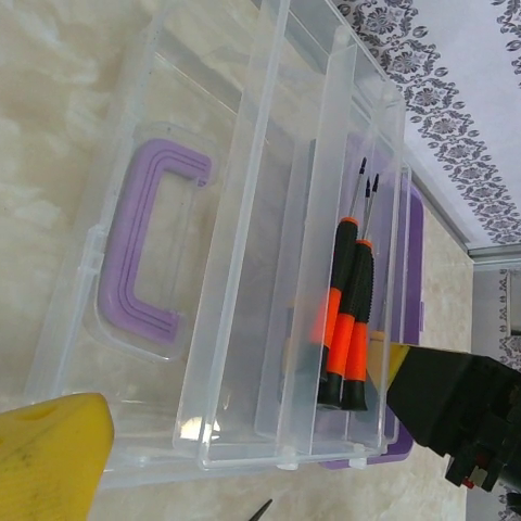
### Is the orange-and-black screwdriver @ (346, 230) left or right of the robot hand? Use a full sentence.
The orange-and-black screwdriver @ (346, 230) lies to the gripper's right.

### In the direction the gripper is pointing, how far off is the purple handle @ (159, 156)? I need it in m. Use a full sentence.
Ignoring sideways offset, the purple handle @ (159, 156) is ahead of the fingertips along the gripper's pointing direction by 0.207 m.

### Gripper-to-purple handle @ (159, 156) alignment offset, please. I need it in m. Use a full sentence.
The alignment correction needed for the purple handle @ (159, 156) in the gripper frame is 0.107 m to the left and 0.014 m up.

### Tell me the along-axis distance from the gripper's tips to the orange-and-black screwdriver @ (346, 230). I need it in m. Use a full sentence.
The gripper's remaining advance to be level with the orange-and-black screwdriver @ (346, 230) is 0.158 m.

